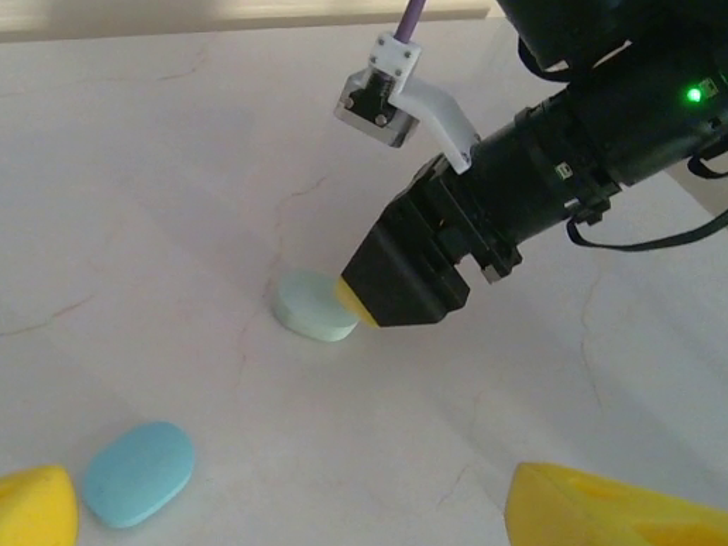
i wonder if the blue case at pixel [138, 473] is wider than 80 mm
No.
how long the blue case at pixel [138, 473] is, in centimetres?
6.0 cm.
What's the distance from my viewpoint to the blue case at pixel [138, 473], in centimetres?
28.1 cm.
